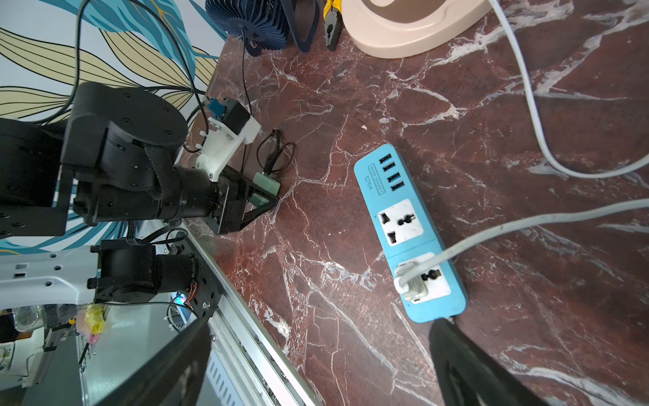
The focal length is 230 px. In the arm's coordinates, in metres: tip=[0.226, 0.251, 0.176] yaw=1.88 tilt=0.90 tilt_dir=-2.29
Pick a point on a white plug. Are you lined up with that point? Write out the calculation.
White plug: pixel (410, 284)
Spot straight below the gripper: (402, 298)
Error right in the picture ≈ 0.008 m
Error up in the picture ≈ 0.012 m
Picture right, in the arm's axes = (cos(yaw), sin(yaw)) = (cos(1.88), sin(1.88)) = (-0.304, 0.953)
Picture up, in the arm's axes = (-sin(yaw), cos(yaw)) = (-0.953, -0.304)
Move = error right · picture right + error up · picture up = 0.008 · (-0.304, 0.953) + 0.012 · (-0.953, -0.304) = (-0.014, 0.004) m
New position = tip + move = (0.226, 0.251) + (-0.014, 0.004) = (0.212, 0.255) m
Length of the move = √((-0.014)² + 0.004²) = 0.015 m
Lined up (within 0.02 m)? 0.015 < 0.02, so yes
